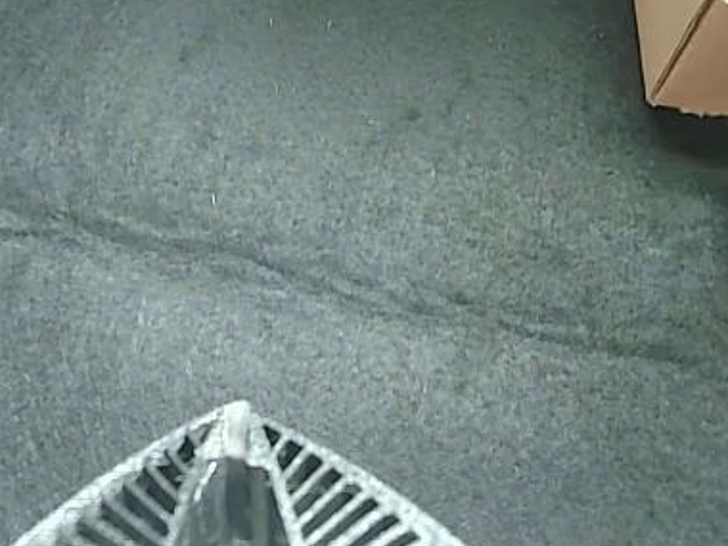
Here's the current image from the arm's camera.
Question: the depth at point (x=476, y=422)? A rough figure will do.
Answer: 19 centimetres.

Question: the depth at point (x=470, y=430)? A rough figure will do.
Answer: 19 centimetres.

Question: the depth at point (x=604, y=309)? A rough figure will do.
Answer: 21 centimetres.

